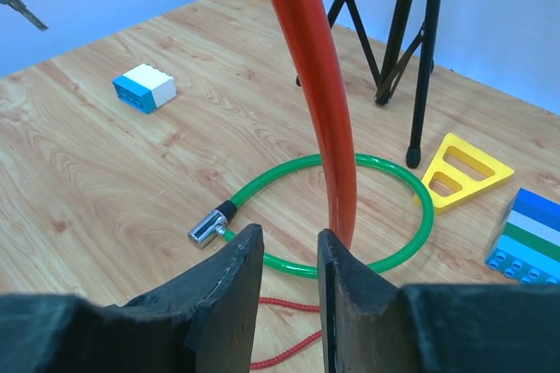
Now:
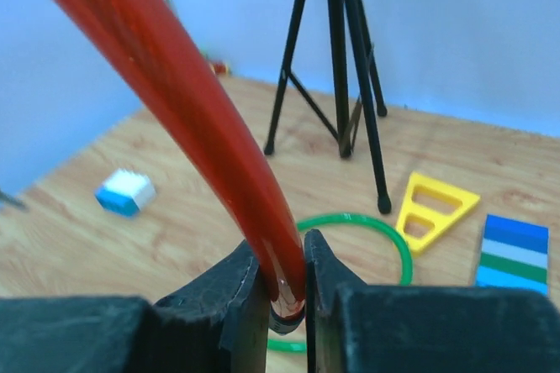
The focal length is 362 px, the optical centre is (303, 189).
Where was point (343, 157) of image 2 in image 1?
[378, 103]
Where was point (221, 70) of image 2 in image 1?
out of view
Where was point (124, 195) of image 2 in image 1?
[143, 87]
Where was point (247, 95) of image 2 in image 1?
hidden
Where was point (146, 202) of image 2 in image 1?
[164, 101]
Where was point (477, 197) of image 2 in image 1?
[511, 171]
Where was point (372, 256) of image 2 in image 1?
[390, 204]
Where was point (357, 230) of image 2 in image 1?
[379, 176]
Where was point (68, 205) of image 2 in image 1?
[82, 87]
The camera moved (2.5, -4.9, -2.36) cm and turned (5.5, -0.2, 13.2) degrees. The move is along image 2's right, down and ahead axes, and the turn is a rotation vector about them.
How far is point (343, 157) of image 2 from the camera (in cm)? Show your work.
In image 1: (378, 103)
Lens distortion: small
With the camera's turn undone = (378, 103) rotated by (-5.5, 0.2, -13.2) degrees = (361, 124)
Parallax in y = 124 - 157 = -33 px
Pixels from centre = 124 - 189 = -65 px
Depth = (focal length · move down - pixels from centre · move ahead) / parallax = (362 · (-4.9) - (-65) · (-2.36)) / (-33) = (-1773.8 - 153.4) / (-33) = -1927.2 / (-33) = 58.4 cm
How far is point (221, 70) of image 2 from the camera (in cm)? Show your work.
In image 1: out of view, so can't triangulate
Estimated depth ≈ 84.3 cm
